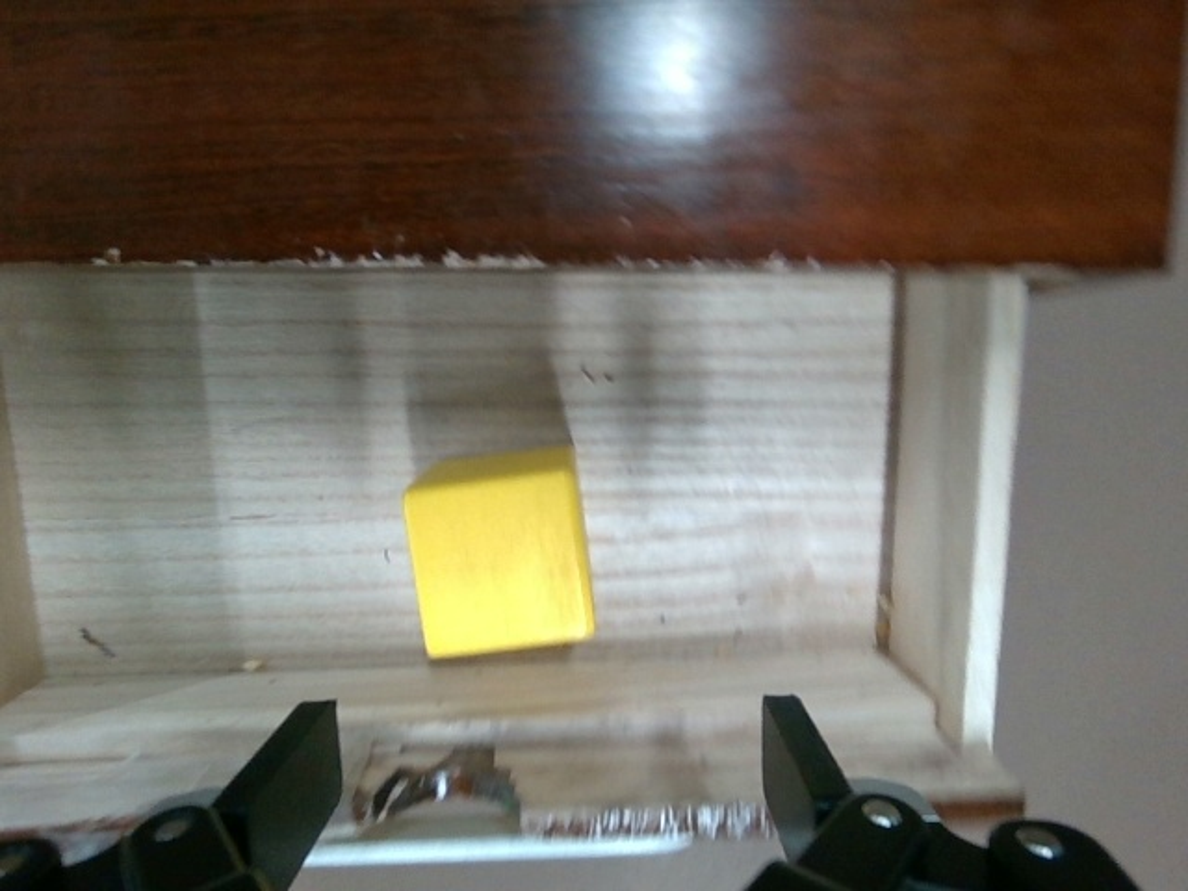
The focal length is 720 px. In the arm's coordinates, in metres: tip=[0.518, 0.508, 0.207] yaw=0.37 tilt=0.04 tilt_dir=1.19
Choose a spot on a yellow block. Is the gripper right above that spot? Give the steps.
Yellow block: at (496, 529)
Spot straight below the gripper: (555, 644)
Error right in the picture ≈ -0.016 m
Error up in the picture ≈ 0.034 m
Picture right, in the arm's axes = (cos(yaw), sin(yaw)) = (cos(0.37), sin(0.37)) = (0.932, 0.362)
Picture up, in the arm's axes = (-sin(yaw), cos(yaw)) = (-0.362, 0.932)
Move = error right × picture right + error up × picture up = -0.016 × (0.932, 0.362) + 0.034 × (-0.362, 0.932) = (-0.027, 0.026) m
Target = tip + move = (0.518, 0.508) + (-0.027, 0.026) = (0.491, 0.534) m
Length of the move = √((-0.027)² + 0.026²) = 0.037 m
Lined up (within 0.02 m)? 0.037 ≥ 0.02, so no
